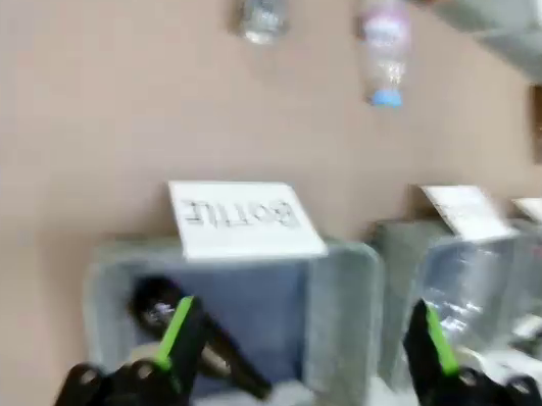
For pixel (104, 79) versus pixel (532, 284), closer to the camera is pixel (104, 79).
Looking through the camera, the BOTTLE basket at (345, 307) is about 430 mm away.
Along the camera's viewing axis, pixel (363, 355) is 392 mm out.
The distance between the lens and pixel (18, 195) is 298 mm.
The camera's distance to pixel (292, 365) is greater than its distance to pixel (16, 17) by 185 mm.
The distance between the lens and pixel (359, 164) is 479 mm.
